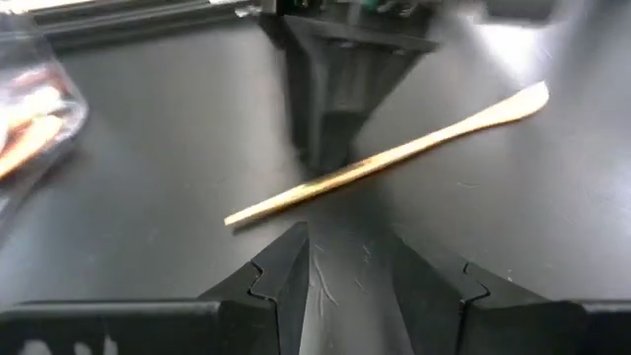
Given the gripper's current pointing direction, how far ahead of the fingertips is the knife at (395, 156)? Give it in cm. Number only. 7.4
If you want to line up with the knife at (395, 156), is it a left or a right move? right
